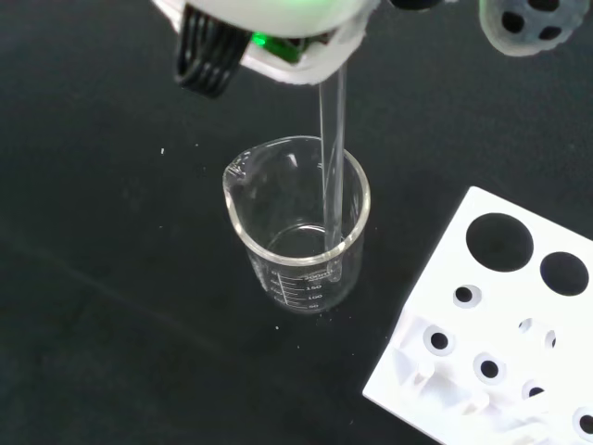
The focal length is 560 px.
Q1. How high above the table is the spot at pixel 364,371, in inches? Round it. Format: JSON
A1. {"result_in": 0}

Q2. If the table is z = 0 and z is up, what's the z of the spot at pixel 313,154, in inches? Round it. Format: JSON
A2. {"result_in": 3}

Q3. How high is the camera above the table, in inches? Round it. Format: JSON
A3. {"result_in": 13}

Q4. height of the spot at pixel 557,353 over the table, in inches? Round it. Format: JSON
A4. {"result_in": 3}

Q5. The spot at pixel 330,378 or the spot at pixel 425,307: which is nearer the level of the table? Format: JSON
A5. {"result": "spot at pixel 330,378"}

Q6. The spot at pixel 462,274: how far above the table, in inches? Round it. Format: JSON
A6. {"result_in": 3}

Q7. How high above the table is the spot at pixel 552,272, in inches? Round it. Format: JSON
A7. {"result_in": 3}

